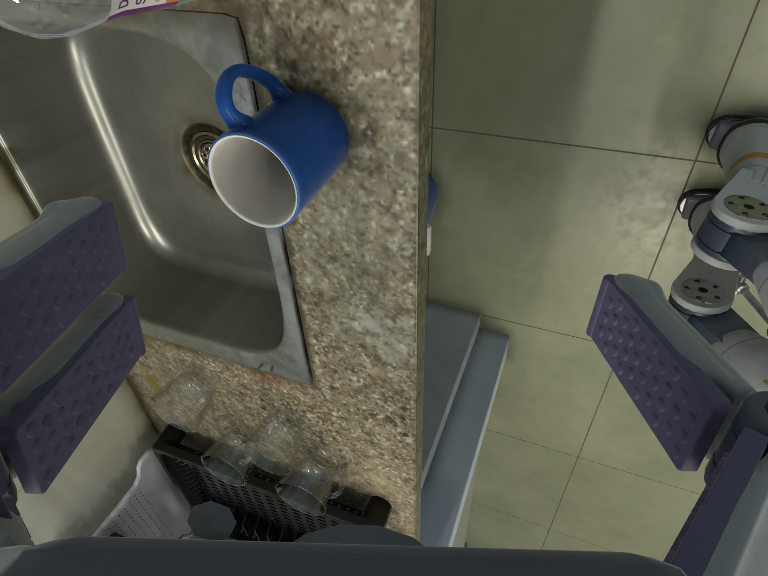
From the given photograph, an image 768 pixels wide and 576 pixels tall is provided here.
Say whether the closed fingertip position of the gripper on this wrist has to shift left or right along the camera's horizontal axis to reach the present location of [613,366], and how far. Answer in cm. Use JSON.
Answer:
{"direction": "right", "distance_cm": 6.1}

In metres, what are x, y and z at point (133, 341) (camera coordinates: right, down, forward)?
(-0.066, 0.014, 0.134)

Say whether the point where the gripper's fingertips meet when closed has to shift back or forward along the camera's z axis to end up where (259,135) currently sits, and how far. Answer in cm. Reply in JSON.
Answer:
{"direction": "forward", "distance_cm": 22.1}

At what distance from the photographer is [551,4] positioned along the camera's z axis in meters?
1.025

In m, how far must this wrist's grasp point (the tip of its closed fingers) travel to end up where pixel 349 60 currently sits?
0.315

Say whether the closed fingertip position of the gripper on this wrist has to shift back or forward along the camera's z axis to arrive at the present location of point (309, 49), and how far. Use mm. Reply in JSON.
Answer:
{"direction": "forward", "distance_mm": 266}

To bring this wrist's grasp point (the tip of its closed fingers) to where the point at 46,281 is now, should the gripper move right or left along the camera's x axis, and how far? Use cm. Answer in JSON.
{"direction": "left", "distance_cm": 6.0}

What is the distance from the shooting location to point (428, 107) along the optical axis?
1.366 feet

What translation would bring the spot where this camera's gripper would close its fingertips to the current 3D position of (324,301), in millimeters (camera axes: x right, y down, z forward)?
(-64, 15, 451)

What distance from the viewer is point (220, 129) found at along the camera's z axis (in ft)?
2.182

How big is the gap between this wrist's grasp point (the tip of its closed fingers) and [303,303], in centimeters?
47.7

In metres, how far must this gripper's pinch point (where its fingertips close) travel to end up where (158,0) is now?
0.328

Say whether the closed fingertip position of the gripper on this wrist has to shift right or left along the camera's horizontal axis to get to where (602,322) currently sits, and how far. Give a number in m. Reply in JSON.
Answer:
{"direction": "right", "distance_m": 0.061}

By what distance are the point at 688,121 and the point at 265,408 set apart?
3.351 feet

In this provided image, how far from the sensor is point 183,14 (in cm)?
41.9

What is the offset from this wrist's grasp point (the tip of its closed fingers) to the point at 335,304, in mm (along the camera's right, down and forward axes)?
(-51, 18, 447)

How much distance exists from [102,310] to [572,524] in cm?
246.2

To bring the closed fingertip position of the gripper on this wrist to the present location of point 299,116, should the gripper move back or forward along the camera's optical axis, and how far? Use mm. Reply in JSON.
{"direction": "forward", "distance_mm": 253}

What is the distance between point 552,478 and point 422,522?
3.446 ft

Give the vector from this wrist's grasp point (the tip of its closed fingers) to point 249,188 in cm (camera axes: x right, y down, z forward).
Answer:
(-10.8, -8.4, 28.9)
